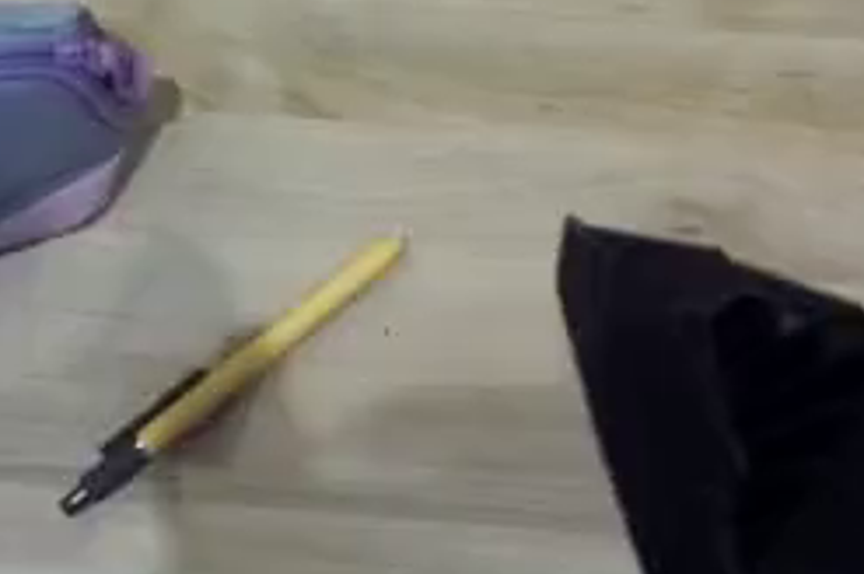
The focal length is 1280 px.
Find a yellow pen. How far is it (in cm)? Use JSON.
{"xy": [211, 390], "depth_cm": 43.3}
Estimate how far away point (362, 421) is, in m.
0.438
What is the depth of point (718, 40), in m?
0.468
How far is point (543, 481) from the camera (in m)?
0.432
